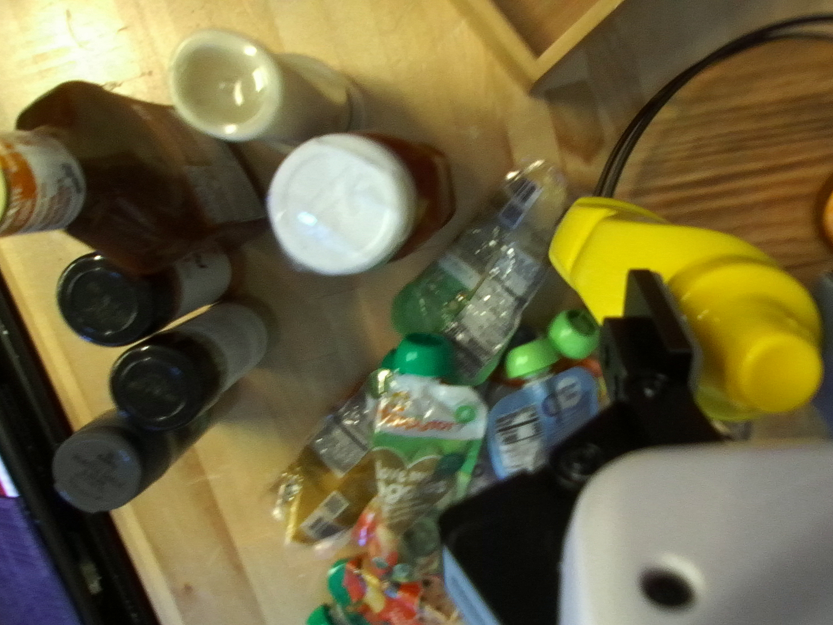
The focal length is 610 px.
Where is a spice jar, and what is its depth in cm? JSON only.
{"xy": [361, 187], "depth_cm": 22.6}
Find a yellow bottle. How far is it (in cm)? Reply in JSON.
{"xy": [747, 307], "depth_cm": 14.1}
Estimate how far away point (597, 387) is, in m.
0.39
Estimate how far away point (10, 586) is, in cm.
46.2
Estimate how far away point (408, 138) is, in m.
0.36
